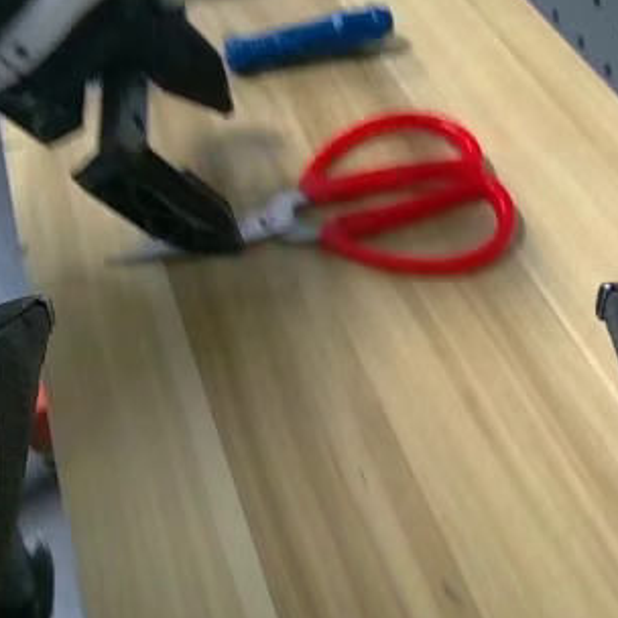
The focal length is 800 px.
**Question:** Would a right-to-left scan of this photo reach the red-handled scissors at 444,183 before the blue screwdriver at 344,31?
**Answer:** Yes.

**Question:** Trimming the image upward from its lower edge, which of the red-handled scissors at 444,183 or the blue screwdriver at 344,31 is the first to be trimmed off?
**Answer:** The red-handled scissors.

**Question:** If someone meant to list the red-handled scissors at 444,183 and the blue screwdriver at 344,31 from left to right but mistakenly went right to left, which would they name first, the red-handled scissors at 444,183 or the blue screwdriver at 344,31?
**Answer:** The red-handled scissors.

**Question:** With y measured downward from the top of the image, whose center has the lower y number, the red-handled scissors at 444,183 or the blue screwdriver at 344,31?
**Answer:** The blue screwdriver.

